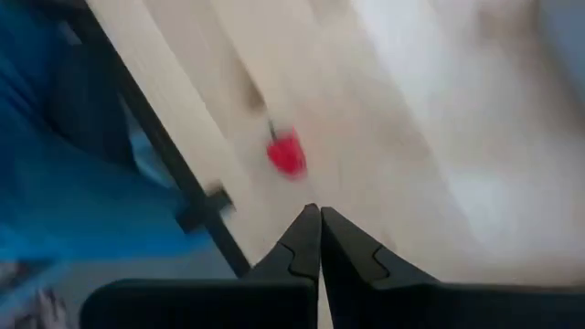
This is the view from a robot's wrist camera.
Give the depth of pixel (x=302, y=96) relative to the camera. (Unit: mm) Around 237 millimetres
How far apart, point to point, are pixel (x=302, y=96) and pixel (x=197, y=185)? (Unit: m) Around 0.123 metres
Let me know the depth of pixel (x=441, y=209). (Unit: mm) Around 237 millimetres
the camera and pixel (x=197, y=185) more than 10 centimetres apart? Yep
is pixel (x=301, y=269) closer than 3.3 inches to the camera Yep
